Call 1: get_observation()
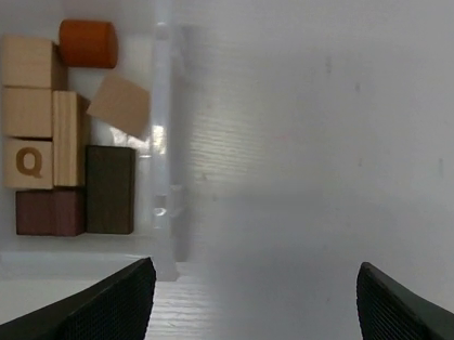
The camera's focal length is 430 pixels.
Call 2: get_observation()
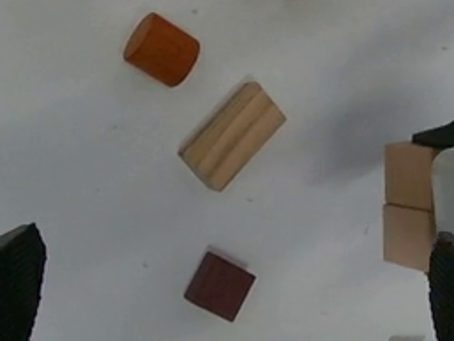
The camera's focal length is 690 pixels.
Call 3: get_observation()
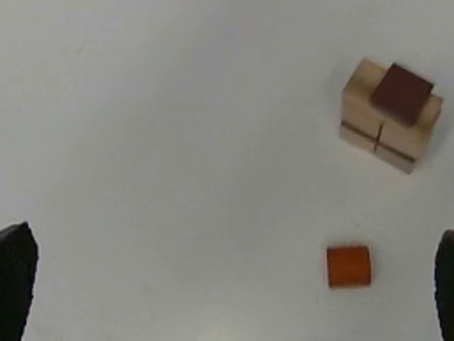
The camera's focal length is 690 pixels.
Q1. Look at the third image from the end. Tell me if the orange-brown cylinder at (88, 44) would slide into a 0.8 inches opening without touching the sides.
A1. No

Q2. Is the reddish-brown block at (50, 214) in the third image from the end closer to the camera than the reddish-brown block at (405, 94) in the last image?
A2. Yes

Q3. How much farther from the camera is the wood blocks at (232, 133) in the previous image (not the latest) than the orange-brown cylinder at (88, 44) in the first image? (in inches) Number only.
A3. 4.9

